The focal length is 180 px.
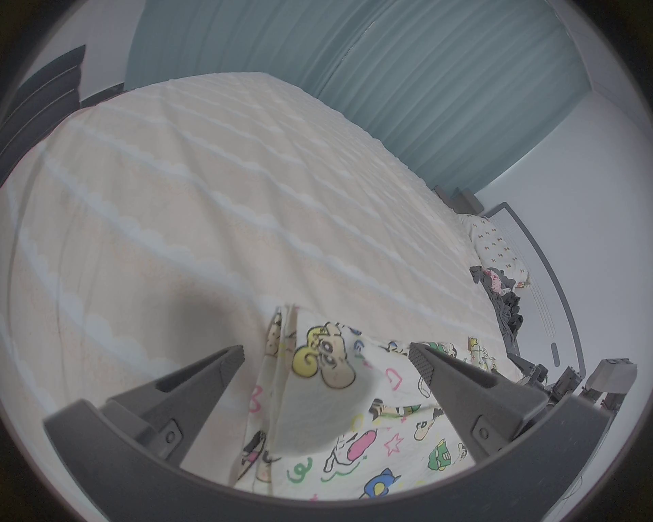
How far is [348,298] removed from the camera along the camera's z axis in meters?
0.184

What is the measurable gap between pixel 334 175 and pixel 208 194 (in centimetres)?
23.3

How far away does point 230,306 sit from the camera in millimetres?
117

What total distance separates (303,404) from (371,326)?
0.413 feet

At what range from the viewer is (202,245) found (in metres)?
0.125

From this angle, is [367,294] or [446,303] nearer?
[367,294]

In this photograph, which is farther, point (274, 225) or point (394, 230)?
point (394, 230)

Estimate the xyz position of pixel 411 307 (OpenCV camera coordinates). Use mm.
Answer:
(129, 70, 243)

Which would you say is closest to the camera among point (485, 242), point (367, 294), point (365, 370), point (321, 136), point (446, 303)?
point (365, 370)

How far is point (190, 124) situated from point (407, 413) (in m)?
0.437

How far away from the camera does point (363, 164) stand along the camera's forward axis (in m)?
0.464

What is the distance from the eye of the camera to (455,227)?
91.6 cm

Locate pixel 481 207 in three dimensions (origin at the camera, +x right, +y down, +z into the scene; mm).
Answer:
(1475, -504, 1274)

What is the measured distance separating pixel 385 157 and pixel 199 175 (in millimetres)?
794

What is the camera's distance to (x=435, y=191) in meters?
1.489

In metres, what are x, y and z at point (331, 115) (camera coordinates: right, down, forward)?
(0.027, -0.658, 0.657)

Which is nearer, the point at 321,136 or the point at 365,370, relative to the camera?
the point at 365,370

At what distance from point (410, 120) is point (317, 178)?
1296 mm

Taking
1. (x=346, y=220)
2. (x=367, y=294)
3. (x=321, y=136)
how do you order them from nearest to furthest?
1. (x=367, y=294)
2. (x=346, y=220)
3. (x=321, y=136)

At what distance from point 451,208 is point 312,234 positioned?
1647mm

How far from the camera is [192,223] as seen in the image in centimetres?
12.8

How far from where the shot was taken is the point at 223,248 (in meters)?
0.134

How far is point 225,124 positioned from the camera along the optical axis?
0.223 metres
